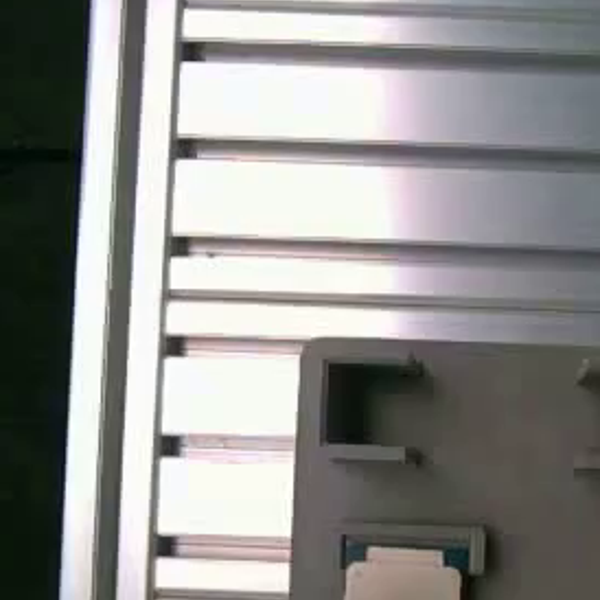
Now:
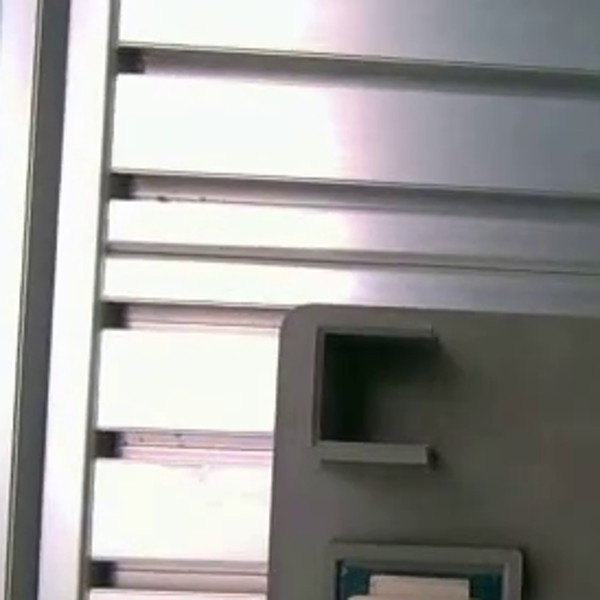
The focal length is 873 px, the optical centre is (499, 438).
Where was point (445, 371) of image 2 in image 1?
[429, 387]
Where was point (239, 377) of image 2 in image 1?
[273, 392]
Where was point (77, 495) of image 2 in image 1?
[147, 487]
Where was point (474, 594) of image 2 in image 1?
[447, 562]
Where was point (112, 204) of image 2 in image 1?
[173, 261]
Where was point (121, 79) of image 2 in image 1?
[179, 164]
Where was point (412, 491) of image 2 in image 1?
[402, 482]
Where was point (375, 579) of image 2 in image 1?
[371, 550]
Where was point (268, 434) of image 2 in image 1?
[292, 438]
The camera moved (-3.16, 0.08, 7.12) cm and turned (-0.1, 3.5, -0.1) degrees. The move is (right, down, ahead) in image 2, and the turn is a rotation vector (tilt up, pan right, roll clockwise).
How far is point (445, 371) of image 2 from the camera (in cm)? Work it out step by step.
Match in image 1: (429, 387)
Lens distortion: small
Corrected for the turn = (429, 387) rotated by (0.1, -3.5, 0.1) degrees = (375, 385)
Shift in x = 375 - 445 = -70 px
Pixels from centre = 375 - 499 = -124 px
Depth = (focal length * move right - pixels from centre * move ahead) / shift = (873 * (-3.16) - (-124) * 7.12) / (-70) = (-2758.68 - (-882.88)) / (-70) = -1875.8 / (-70) = 26.8 cm
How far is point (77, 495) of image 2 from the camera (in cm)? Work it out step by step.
Match in image 1: (147, 487)
Lens distortion: small
Corrected for the turn = (147, 487) rotated by (0.1, -3.5, 0.1) degrees = (83, 486)
Shift in y = 486 - 495 = -9 px, too small to triangulate
Depth by eye: about 26.4 cm
